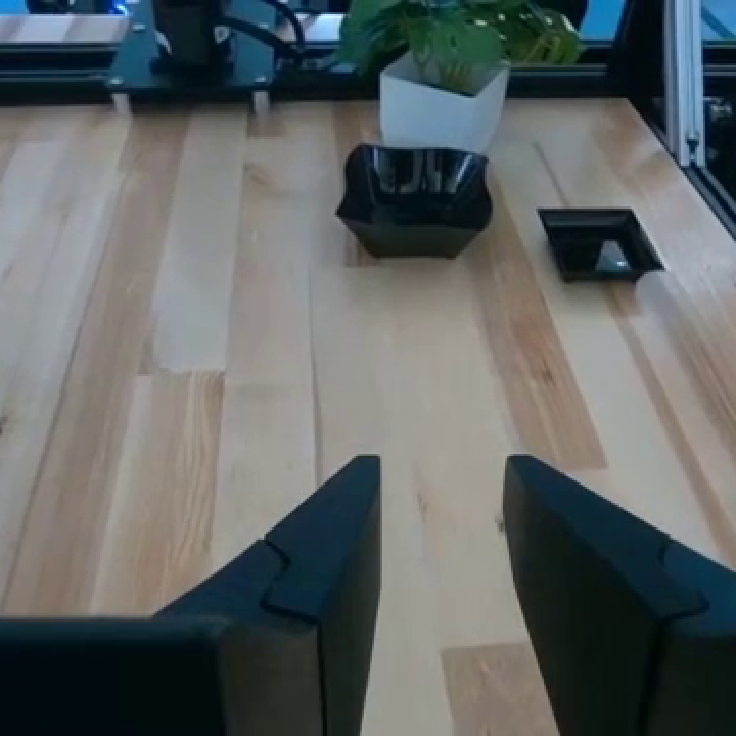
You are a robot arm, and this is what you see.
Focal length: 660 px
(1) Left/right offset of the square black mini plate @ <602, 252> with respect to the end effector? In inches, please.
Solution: 4.7 inches to the right
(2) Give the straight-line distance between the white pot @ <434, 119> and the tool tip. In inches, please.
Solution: 14.5 inches
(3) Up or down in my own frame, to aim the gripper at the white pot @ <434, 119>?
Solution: up
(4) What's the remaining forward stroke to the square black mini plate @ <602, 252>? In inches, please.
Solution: 12.2 inches
